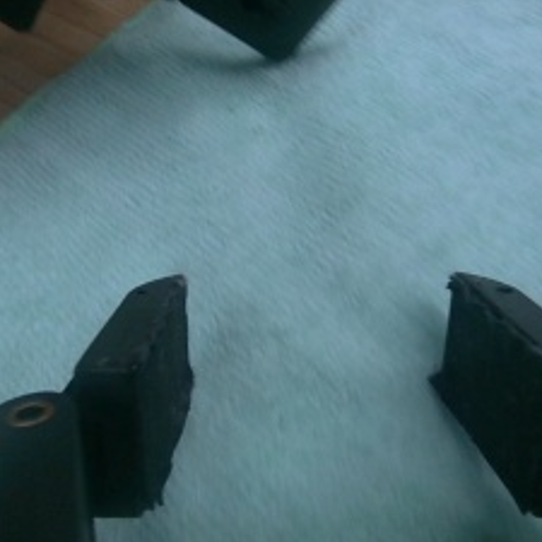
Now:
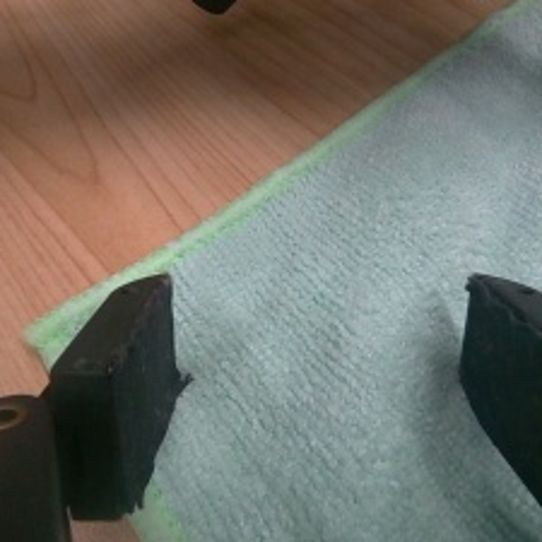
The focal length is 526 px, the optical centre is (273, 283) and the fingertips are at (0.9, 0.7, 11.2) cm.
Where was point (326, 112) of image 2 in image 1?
out of view
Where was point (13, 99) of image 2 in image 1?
out of view
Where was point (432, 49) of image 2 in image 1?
[42, 75]
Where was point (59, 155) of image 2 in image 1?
out of view
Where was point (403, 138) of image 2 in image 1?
out of view
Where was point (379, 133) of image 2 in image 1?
out of view
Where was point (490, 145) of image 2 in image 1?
[78, 163]
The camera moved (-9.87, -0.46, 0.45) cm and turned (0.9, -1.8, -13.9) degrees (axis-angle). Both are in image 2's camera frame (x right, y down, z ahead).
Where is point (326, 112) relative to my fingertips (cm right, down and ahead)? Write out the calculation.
In image 1: out of view, so can't triangulate
Depth by eye: about 14.8 cm
Right of the camera = (x - centre x) * depth / focal length = (326 - 273) * 14.8 / 526 = 1.5 cm
Down from the camera = (y - centre y) * depth / focal length = (112 - 283) * 14.8 / 526 = -4.8 cm
Offset = (right, down, depth) - fingertips = (1.5, -4.8, 14.8) - (0.9, 0.7, 11.2) = (0.6, -5.5, 3.6) cm
Is that point where the fingertips would close? no
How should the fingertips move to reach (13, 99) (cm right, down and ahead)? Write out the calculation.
In image 1: out of view, so can't triangulate
Depth by eye: about 15.2 cm
Right of the camera = (x - centre x) * depth / focal length = (13 - 273) * 15.2 / 526 = -7.5 cm
Down from the camera = (y - centre y) * depth / focal length = (99 - 283) * 15.2 / 526 = -5.3 cm
Offset = (right, down, depth) - fingertips = (-7.5, -5.3, 15.2) - (0.9, 0.7, 11.2) = (-8.4, -6.0, 4.0) cm
Is that point where the fingertips would close? no
